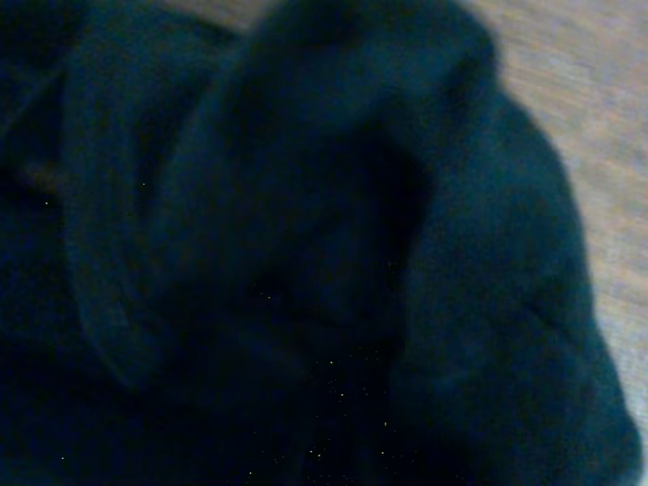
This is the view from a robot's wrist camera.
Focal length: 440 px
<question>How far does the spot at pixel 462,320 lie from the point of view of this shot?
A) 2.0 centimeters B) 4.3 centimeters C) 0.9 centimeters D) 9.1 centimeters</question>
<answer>D) 9.1 centimeters</answer>
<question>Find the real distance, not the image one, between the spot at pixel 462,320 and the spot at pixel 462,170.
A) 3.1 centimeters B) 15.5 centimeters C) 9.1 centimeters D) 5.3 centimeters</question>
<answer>A) 3.1 centimeters</answer>
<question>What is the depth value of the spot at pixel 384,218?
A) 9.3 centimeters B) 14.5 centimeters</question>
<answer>A) 9.3 centimeters</answer>
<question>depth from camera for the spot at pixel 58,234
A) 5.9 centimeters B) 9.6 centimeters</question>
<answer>B) 9.6 centimeters</answer>
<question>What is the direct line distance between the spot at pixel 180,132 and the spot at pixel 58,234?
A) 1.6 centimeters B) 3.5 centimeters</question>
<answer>B) 3.5 centimeters</answer>
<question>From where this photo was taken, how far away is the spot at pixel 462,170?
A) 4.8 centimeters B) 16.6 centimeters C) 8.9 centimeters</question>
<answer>C) 8.9 centimeters</answer>
